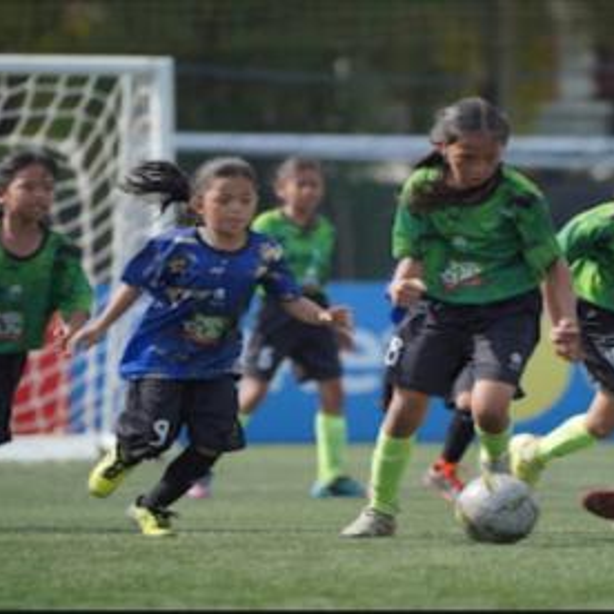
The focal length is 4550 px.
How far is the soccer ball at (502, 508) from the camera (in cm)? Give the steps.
Edge pixels: (454, 508), (539, 508)
Real size ≈ 31.2 cm
Size in the image = 539 − 454 = 85 px
Distance from the camera = focal length × real size ÷ size in the image = 4550 × 31.2 ÷ 85 = 1670.1 cm
